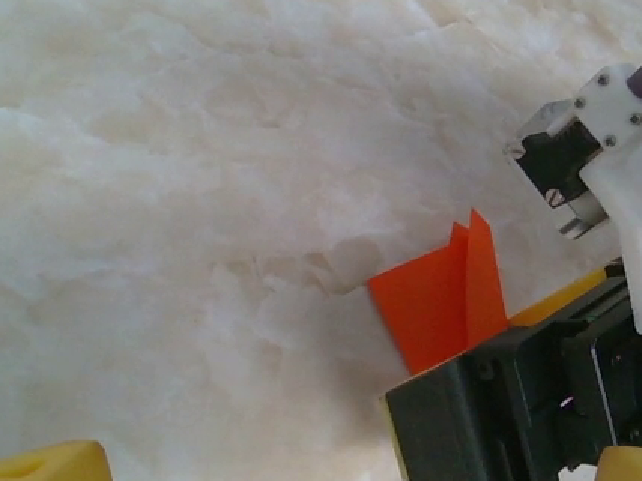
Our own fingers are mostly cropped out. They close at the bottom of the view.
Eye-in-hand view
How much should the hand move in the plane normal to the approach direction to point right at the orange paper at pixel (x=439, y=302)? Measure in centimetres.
right by 4.2 and down by 7.2
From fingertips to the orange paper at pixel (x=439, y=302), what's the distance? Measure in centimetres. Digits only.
19.6
